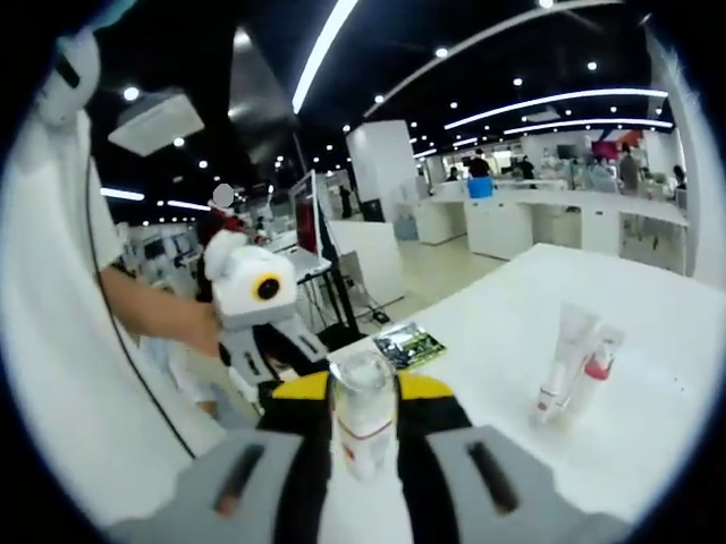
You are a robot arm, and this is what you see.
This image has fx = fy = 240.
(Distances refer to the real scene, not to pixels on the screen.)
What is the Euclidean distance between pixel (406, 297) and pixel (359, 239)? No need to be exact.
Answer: 0.8 m
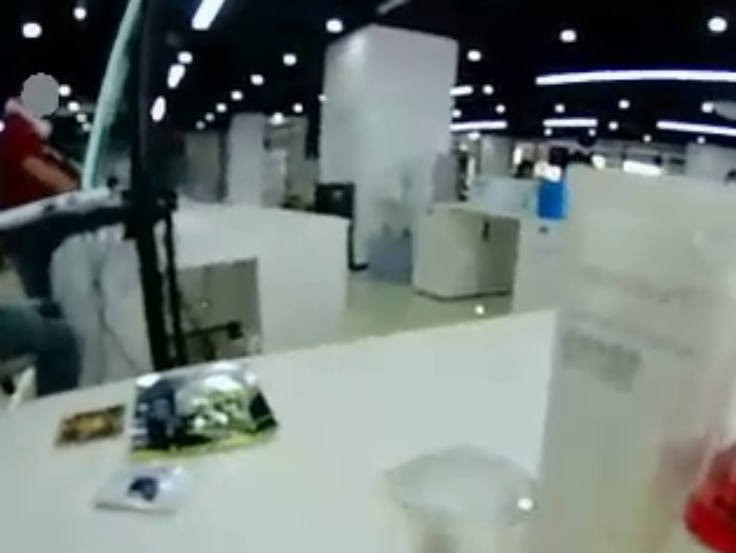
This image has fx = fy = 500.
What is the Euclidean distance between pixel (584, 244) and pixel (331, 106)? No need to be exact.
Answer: 5.1 m
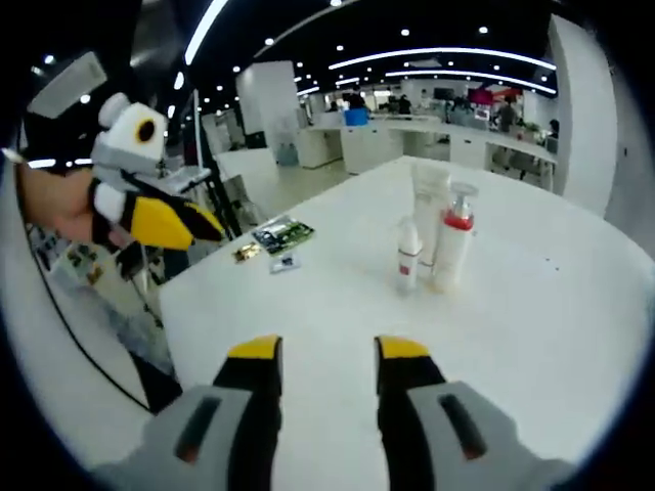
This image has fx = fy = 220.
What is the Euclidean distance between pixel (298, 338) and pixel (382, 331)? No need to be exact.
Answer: 0.1 m
